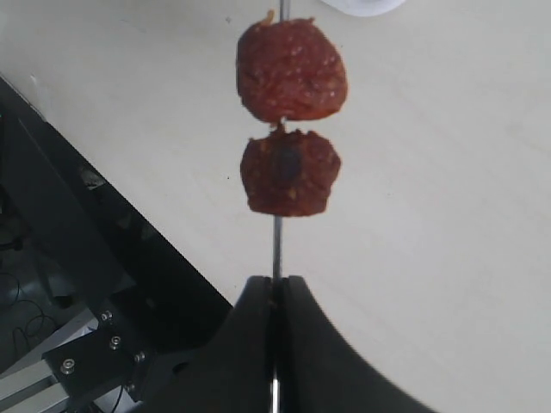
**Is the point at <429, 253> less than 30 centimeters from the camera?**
Yes.

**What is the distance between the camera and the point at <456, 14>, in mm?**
198 millimeters.

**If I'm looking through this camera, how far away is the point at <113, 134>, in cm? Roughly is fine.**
38 centimeters.

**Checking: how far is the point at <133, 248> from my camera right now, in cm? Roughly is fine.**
55 centimeters.

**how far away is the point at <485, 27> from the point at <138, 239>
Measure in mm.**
477 millimeters.

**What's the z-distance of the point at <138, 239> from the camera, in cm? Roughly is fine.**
56 centimeters.

